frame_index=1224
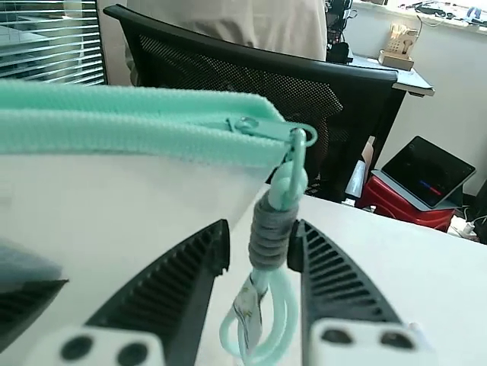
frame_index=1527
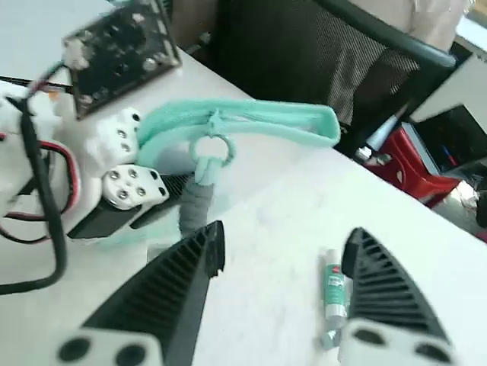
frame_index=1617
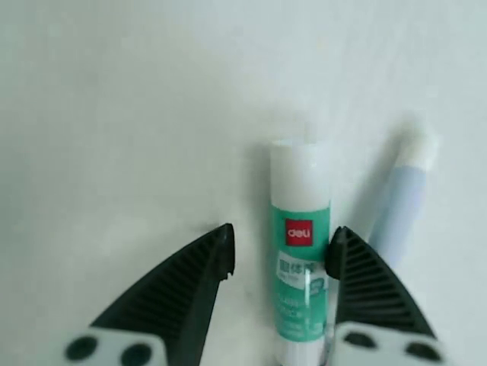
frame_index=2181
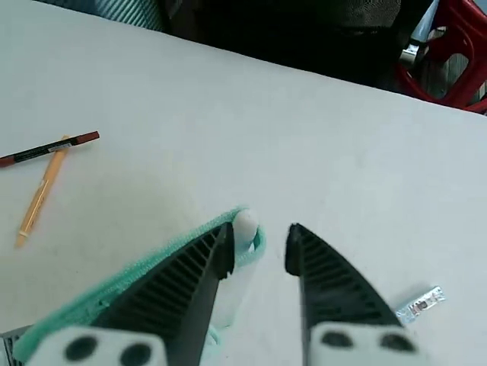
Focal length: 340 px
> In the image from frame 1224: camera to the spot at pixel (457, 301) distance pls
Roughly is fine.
0.37 meters
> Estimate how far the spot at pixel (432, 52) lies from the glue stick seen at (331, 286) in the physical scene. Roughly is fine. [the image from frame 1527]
0.38 meters
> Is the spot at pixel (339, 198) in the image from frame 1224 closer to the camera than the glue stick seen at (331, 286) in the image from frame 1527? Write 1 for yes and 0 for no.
0
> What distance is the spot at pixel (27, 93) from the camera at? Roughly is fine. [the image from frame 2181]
0.45 meters
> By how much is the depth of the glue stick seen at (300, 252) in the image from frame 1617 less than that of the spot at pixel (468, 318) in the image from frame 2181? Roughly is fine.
0.23 meters
